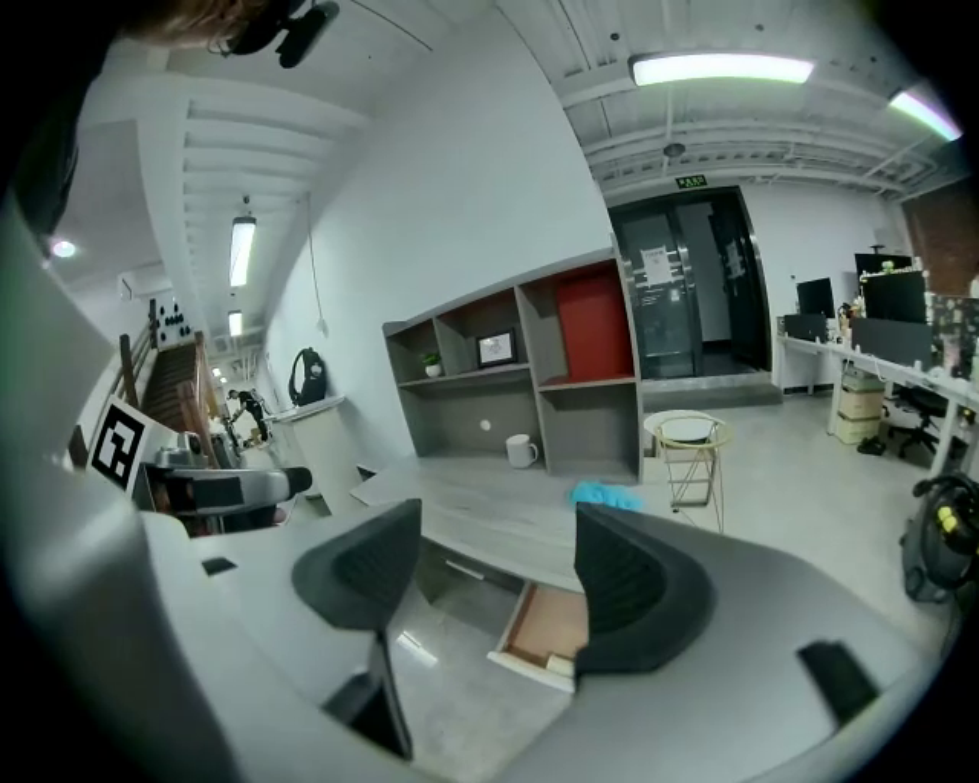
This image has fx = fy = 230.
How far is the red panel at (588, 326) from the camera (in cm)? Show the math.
Physical size ≈ 17.6 cm
Endpoints: (561, 331), (626, 320)
Size in the image = √((626 - 561)² + (331 - 320)²) = 66 px
Distance = focal length · physical size / size in the image = 230 · 17.6 / 66 = 61.3 cm
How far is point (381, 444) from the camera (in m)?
1.462
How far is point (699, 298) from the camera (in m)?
2.279
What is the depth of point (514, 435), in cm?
85.9
